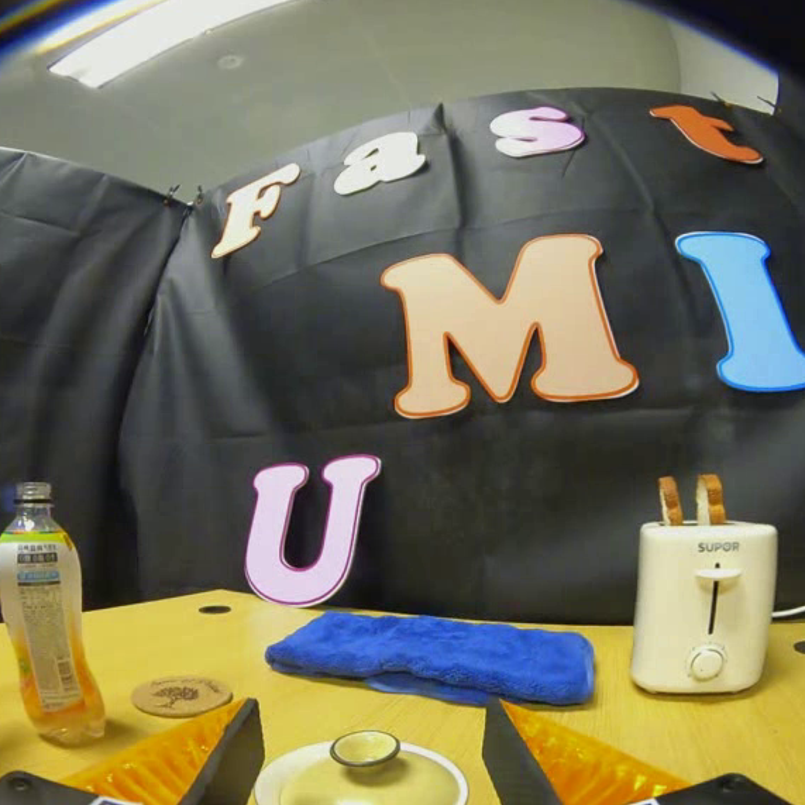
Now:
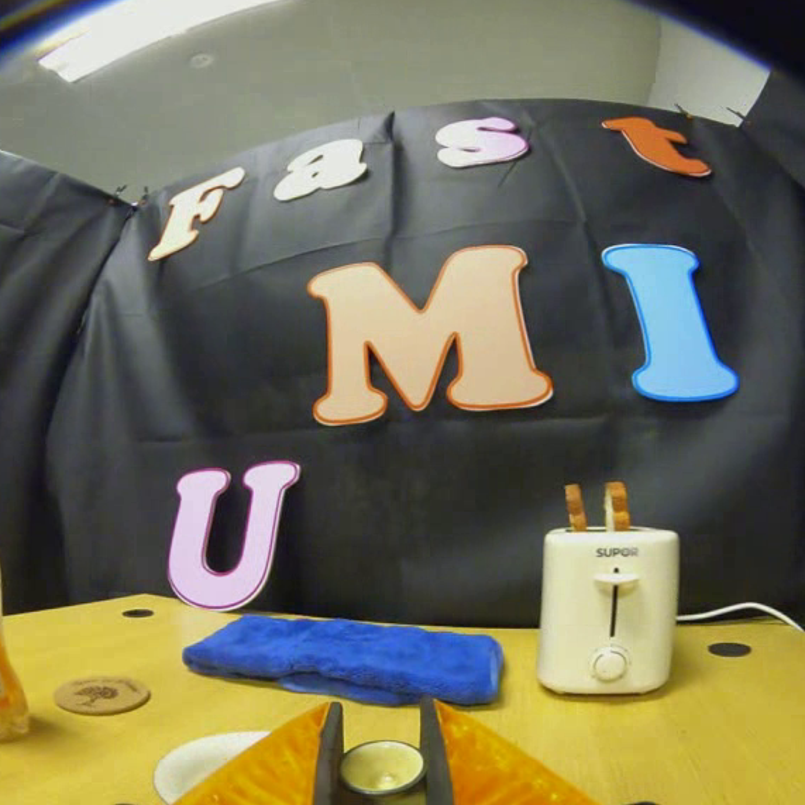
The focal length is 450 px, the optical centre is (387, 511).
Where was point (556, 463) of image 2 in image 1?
[641, 455]
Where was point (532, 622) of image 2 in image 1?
[624, 619]
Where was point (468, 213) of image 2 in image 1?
[535, 203]
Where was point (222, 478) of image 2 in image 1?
[300, 473]
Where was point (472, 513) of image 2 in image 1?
[560, 508]
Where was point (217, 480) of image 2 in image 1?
[296, 475]
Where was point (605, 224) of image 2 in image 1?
[673, 212]
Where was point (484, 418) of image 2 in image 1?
[569, 409]
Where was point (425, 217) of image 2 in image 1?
[492, 208]
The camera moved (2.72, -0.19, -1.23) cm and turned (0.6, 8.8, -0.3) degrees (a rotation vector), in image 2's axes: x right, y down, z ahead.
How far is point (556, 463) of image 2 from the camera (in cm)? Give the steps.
In image 1: (641, 455)
Lens distortion: too large to triangulate
Estimated depth: about 64.5 cm
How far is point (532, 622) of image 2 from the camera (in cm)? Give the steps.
In image 1: (624, 619)
Lens distortion: too large to triangulate
Estimated depth: about 67.7 cm
